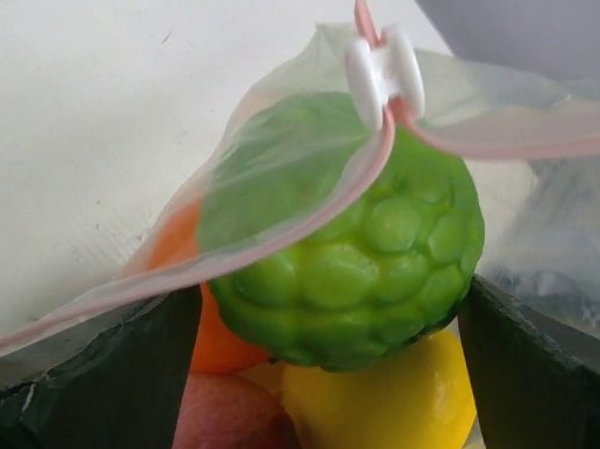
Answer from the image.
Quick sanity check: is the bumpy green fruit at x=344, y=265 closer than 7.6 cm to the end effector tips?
Yes
